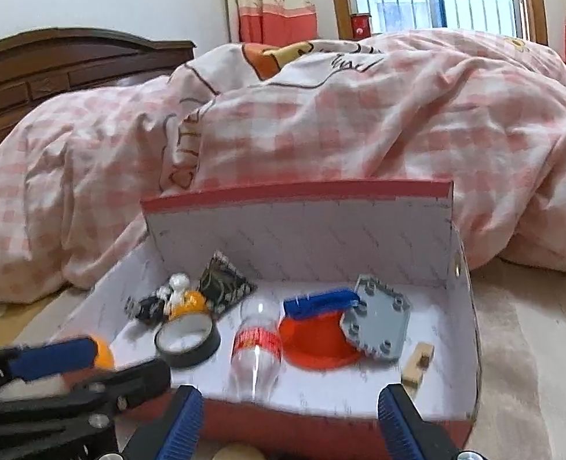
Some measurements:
1. Is pixel (312, 11) less than 110 cm out from the lens?
no
2. In this picture, how far from the camera is pixel (451, 134)? (in centimeters)
24.9
3. Relative to the camera, is pixel (100, 168) nearer than pixel (429, 37)?
yes
4. Tell me the distance between the camera and pixel (113, 457). (in centimeters)
6.5
5. Camera distance of pixel (150, 90)? (in centimeters)
36.8
6. How far off is pixel (178, 322) from whoever took this picture? (in centimeters)
25.9
7. From pixel (429, 37), how far is pixel (312, 11)? (in centimeters)
213.7
